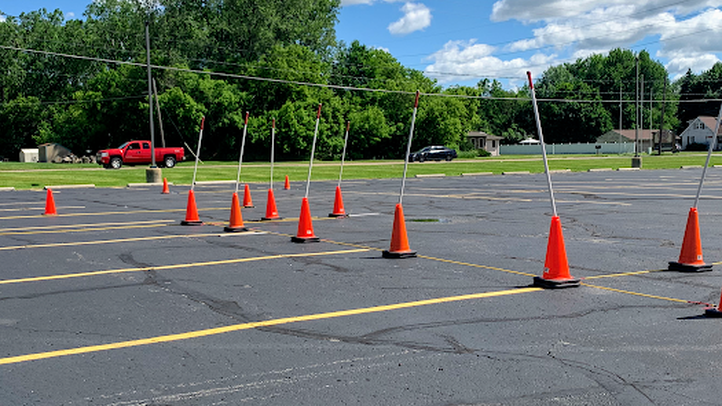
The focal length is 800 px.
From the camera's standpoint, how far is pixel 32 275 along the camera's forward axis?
9.72 metres

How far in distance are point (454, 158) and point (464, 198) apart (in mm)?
53224

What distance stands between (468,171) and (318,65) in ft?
102

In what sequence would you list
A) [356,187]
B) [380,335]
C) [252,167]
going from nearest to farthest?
[380,335] < [356,187] < [252,167]

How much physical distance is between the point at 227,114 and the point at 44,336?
6491 cm

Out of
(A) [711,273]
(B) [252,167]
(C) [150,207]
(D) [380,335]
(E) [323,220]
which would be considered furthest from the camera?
(B) [252,167]

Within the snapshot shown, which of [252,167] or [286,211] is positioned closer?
[286,211]

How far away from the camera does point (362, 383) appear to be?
520cm

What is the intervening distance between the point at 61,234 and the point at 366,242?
18.3 ft

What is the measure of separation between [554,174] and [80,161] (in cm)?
4213

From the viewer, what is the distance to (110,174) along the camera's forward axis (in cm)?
4206

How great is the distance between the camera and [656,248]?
11.5m

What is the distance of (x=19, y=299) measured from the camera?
8288 millimetres

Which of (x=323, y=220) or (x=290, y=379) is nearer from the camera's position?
(x=290, y=379)

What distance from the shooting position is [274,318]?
23.7 feet

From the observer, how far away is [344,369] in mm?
5528

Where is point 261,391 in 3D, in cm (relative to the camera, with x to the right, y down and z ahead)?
(-62, 119, 508)

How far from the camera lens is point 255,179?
3725 cm

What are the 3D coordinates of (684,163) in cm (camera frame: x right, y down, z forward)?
(2346, -290, 5739)

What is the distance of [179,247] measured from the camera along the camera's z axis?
12.3 m

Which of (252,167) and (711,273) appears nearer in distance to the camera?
(711,273)

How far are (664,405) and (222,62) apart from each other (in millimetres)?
73962

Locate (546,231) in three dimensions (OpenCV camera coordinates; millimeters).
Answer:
(3217, 500, 13770)
